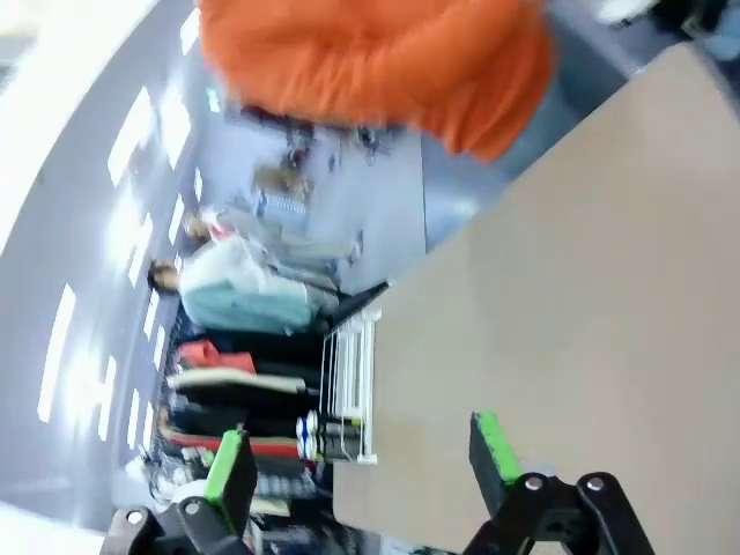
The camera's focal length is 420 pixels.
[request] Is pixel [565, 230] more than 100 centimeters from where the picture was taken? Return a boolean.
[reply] False
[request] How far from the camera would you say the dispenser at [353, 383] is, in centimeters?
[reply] Around 122.1 centimeters
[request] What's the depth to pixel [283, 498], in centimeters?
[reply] Around 208.9 centimeters
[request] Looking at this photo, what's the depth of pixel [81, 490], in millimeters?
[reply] Around 3065 millimeters
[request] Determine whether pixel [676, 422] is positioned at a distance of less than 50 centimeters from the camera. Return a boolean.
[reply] True
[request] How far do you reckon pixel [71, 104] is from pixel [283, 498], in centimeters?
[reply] Around 305.3 centimeters
